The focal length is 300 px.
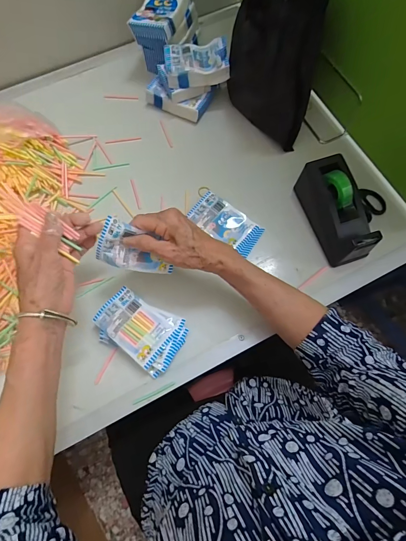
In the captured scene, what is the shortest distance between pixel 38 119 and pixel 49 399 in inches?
17.32

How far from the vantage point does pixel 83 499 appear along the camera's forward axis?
91.4 centimetres

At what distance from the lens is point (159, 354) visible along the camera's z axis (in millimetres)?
405

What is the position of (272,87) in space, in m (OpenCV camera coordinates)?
(0.104, -0.272, 0.453)

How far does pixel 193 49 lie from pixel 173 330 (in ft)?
1.536

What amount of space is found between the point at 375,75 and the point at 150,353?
806 millimetres

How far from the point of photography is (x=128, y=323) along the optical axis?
41.5 cm

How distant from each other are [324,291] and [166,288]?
0.235 m

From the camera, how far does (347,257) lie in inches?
17.02

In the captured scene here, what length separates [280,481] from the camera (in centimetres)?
27.6

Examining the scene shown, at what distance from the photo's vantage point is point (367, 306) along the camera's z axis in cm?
102.1

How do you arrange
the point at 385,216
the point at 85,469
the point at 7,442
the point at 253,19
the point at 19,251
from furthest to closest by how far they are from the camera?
the point at 85,469, the point at 385,216, the point at 253,19, the point at 19,251, the point at 7,442

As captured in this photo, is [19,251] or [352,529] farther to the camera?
[19,251]

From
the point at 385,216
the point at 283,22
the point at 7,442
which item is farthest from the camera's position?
the point at 385,216

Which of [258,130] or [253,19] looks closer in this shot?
[253,19]

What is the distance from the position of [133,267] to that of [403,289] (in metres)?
1.085

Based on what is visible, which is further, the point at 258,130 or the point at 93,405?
the point at 258,130

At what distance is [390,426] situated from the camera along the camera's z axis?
0.283 m

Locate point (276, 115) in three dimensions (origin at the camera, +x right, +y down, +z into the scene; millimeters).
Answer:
(119, -251, 492)

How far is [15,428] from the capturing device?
0.293m

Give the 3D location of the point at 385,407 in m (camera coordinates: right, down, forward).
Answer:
(0.173, 0.131, 0.290)

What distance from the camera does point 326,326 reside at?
0.360m

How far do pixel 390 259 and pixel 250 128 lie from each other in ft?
1.057
